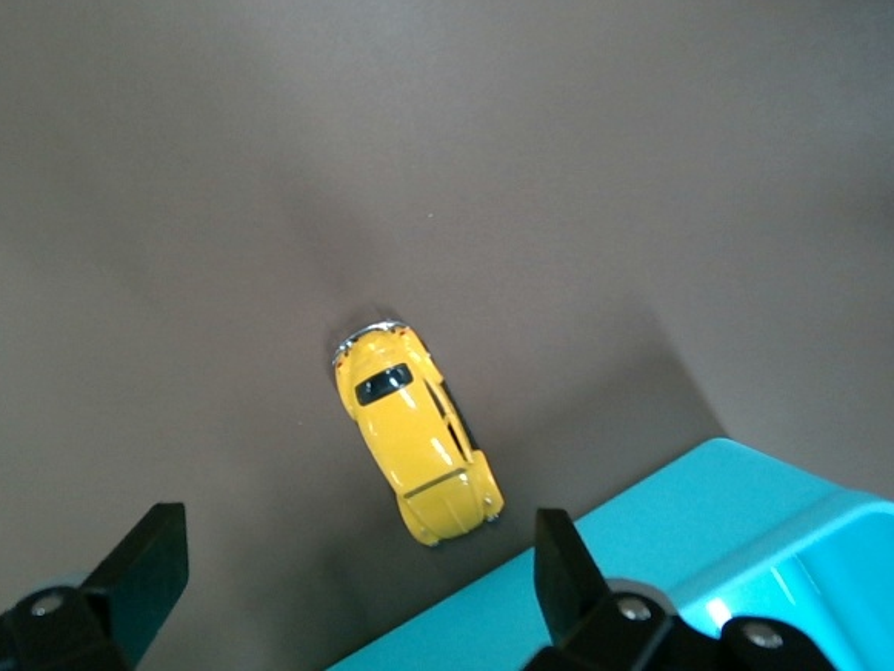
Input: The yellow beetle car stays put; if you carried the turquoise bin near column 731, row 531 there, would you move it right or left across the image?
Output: Left
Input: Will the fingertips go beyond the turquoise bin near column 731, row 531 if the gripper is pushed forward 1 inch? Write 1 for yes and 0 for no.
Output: 0
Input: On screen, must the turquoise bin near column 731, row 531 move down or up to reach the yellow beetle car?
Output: Up
